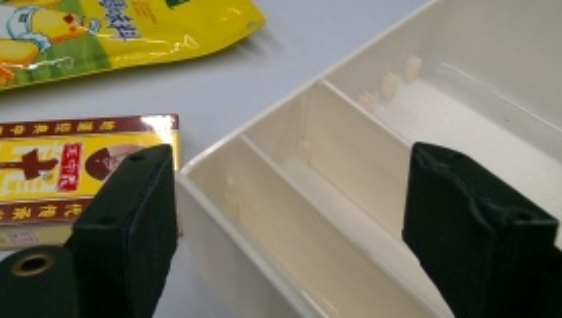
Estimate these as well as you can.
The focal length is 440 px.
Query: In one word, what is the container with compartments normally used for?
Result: Storage
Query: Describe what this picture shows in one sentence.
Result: Two dark gripper fingers are in front of a cream divided container, with a yellow and brown box and a shiny yellow bag on a pale surface to the left.
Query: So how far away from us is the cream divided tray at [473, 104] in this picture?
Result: 280 millimeters
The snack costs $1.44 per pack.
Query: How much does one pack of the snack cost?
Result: One pack of the snack costs $1.44.
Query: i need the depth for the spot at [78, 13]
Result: 271 millimeters
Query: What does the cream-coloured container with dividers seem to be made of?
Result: It seems to be made of plastic.
